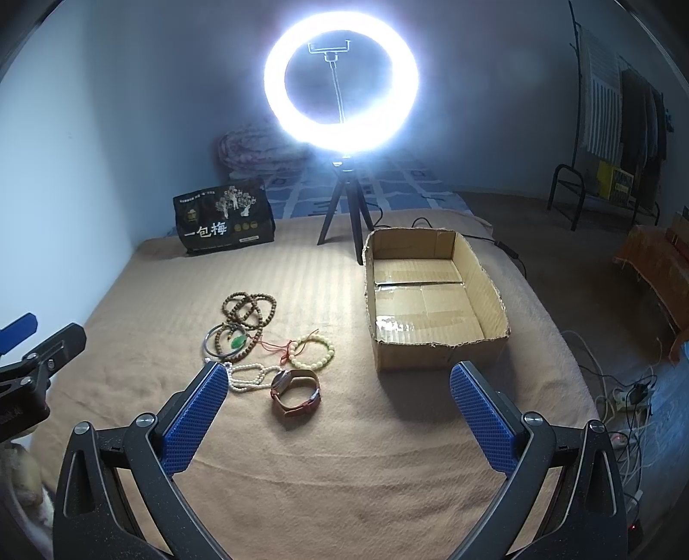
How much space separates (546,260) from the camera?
0.986 metres

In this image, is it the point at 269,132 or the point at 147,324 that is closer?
the point at 147,324

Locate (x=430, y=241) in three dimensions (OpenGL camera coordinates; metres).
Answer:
(0.168, 0.084, -0.465)

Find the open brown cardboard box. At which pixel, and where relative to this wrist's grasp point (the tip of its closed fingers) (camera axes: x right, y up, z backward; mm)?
(483, 278), offset (211, 48, -219)

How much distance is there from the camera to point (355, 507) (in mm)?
189

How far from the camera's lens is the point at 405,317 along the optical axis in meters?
0.371

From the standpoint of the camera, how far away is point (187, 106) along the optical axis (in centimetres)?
79.3

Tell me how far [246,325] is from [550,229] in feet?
5.521

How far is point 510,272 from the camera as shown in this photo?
0.445 m

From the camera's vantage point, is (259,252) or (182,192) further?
(182,192)

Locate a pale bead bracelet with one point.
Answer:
(311, 351)

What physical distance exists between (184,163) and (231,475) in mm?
1074

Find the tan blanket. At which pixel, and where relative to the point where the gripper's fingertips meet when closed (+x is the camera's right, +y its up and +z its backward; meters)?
(301, 474), offset (-0.040, -0.156, -0.092)

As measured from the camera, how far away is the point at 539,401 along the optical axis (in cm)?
24.0

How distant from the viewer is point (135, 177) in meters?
0.595

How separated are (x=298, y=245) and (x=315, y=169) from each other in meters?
0.689

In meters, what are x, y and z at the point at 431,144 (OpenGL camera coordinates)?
(0.597, 0.921, -1.472)

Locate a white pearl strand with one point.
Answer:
[247, 377]

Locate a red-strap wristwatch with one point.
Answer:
[297, 392]

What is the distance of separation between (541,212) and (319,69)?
5.843 ft

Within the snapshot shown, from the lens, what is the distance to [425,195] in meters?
0.791

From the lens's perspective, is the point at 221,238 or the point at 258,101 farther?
the point at 258,101
